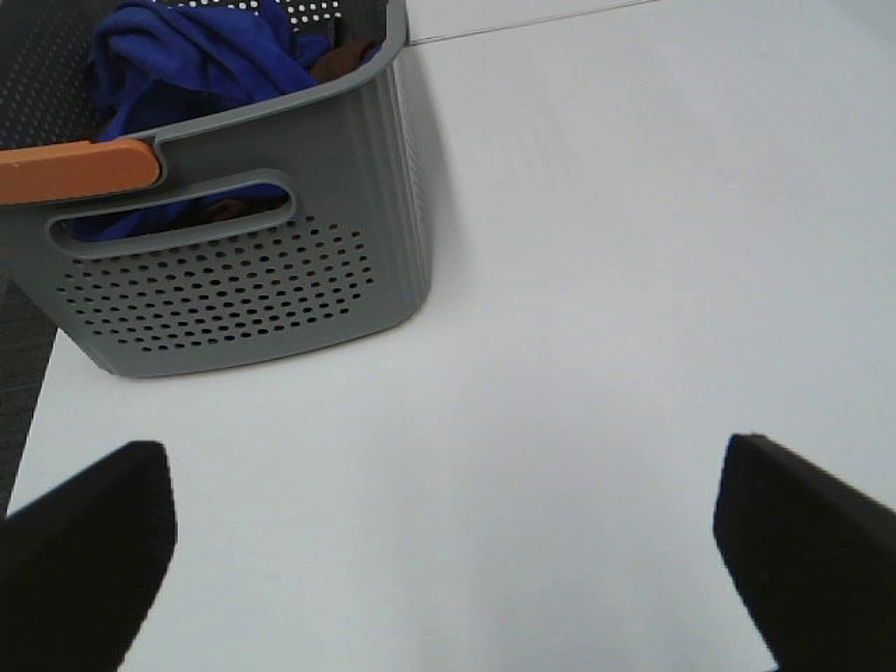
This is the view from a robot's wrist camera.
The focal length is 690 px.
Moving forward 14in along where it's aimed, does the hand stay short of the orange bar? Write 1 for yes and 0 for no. 0
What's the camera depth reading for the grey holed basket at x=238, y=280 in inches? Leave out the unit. 15.3
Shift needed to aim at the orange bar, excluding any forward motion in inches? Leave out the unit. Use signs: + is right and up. [-6.2, 0.7]
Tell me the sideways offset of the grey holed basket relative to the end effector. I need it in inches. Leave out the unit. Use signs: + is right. -4.4
